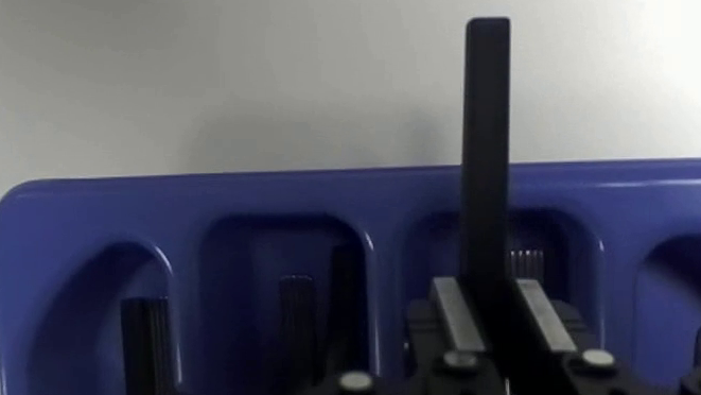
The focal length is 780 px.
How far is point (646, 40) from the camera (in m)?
0.261
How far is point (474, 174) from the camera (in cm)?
17.3
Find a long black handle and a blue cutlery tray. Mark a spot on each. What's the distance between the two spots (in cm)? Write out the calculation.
Long black handle: pixel (488, 112), depth ≈ 17.1 cm
Blue cutlery tray: pixel (316, 191), depth ≈ 23.8 cm
Offset across the image ≈ 4.3 cm
Depth offset = 23.8 - 17.1 = 6.7 cm
Total distance = sqrt(offset across the image^2 + depth offset^2) = sqrt(4.3^2 + 6.7^2) = 8.0 cm
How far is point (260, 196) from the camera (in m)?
0.243
